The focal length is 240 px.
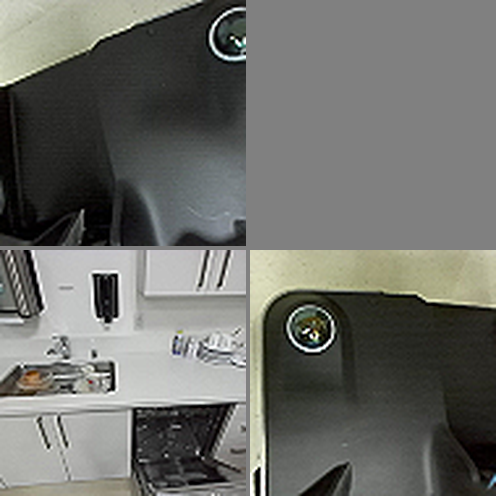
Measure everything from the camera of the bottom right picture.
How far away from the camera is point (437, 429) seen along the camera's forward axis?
0.31 meters

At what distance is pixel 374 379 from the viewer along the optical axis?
0.30 meters

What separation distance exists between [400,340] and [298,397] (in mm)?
146

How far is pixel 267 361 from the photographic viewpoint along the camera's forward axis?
0.27 meters

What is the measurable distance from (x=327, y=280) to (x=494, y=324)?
39.4 centimetres

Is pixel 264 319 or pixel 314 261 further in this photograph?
pixel 314 261

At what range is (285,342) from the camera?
0.27 meters

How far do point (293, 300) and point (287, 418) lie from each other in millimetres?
134

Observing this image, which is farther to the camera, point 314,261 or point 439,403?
point 314,261

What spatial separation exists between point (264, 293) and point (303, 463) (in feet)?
1.38

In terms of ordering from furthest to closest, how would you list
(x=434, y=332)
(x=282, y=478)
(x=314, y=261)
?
1. (x=314, y=261)
2. (x=434, y=332)
3. (x=282, y=478)

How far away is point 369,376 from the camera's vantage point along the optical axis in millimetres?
297

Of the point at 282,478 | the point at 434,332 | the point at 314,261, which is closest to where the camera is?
the point at 282,478

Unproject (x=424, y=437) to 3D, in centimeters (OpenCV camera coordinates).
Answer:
(6.5, 8.2, 30.0)

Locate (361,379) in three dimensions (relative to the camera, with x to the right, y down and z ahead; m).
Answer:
(-0.014, 0.008, 0.294)

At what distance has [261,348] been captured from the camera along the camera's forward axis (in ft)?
0.88

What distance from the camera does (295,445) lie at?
0.27 m

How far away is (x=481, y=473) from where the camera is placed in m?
0.27

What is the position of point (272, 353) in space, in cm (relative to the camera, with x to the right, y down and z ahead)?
(-11.1, -2.2, 26.9)

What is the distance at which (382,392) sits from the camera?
298mm

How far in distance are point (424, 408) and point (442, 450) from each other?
0.06 metres

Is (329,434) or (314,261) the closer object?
(329,434)

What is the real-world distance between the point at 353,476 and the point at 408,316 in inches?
8.42
